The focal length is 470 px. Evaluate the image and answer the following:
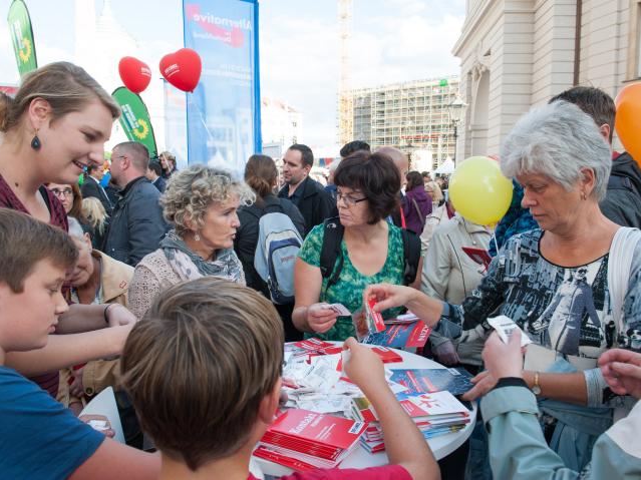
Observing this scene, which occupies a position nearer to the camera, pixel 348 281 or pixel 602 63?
pixel 348 281

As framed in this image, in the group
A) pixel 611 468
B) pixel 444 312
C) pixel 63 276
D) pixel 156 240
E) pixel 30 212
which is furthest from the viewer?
pixel 156 240

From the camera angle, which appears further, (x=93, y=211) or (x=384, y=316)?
(x=93, y=211)

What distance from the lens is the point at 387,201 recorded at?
301 centimetres

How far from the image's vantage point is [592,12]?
1563 centimetres

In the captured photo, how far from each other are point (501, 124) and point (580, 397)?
67.6ft

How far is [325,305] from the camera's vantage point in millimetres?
2580

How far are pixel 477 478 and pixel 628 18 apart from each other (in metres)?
16.6

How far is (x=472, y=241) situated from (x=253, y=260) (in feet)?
6.37

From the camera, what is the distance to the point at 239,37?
241 inches

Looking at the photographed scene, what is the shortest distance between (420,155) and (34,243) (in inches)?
1564

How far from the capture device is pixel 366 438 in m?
1.59

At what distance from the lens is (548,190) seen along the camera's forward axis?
71.1 inches

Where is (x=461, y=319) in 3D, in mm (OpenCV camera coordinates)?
(715, 401, 2344)

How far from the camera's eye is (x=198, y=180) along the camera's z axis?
270 centimetres

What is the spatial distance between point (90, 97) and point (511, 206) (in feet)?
8.78

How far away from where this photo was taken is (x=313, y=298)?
2.92 m

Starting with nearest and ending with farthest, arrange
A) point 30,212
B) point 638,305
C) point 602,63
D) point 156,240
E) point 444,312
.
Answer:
point 638,305, point 30,212, point 444,312, point 156,240, point 602,63

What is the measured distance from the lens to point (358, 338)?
2700mm

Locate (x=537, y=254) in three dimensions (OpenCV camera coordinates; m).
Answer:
(0.93, 0.06, 1.99)

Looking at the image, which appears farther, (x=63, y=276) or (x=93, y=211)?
(x=93, y=211)

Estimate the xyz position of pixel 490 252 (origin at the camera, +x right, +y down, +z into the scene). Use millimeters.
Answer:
(1178, 84, 3217)

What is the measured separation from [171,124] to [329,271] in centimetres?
457
